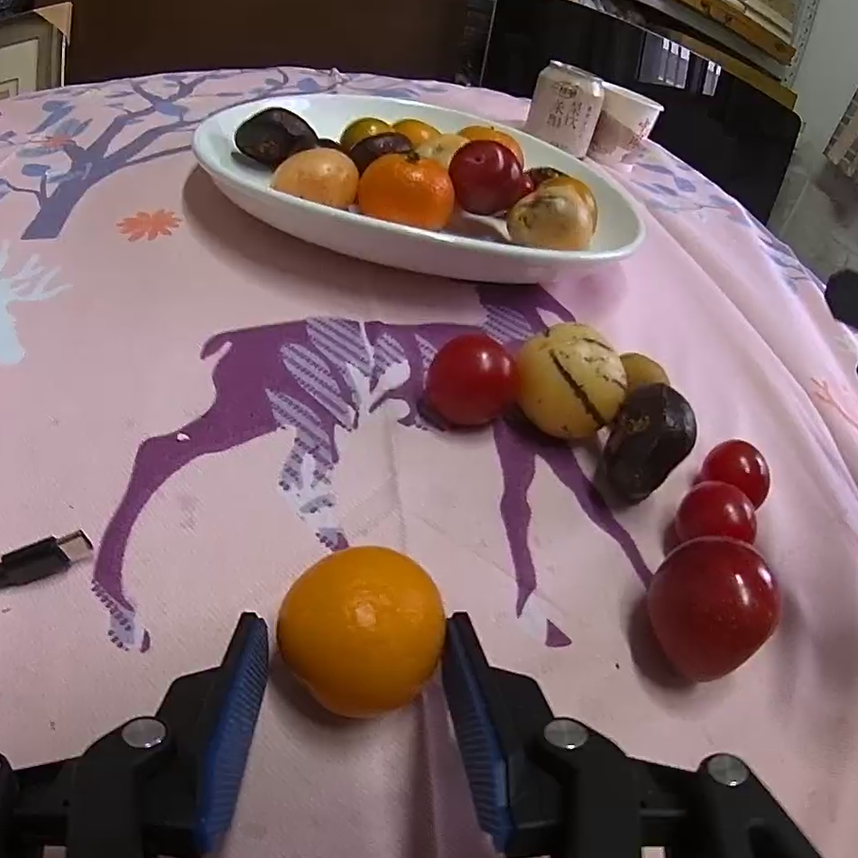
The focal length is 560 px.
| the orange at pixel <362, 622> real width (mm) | 33 |
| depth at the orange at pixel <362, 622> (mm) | 102 |
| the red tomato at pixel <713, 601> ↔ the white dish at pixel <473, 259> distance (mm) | 150 |
